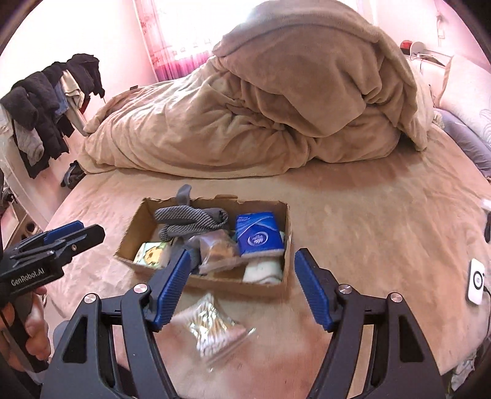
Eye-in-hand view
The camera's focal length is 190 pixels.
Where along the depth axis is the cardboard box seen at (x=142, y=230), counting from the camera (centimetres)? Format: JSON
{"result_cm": 30.5}
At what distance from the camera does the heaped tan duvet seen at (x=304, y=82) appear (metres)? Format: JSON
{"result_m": 0.236}
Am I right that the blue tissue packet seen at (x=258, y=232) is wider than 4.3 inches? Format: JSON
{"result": false}
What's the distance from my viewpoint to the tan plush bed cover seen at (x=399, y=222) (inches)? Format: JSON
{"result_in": 10.4}
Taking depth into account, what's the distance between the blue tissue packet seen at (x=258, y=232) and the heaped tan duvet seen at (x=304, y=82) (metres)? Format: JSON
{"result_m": 0.233}
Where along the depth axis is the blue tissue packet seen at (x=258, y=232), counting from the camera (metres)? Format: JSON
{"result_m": 0.244}
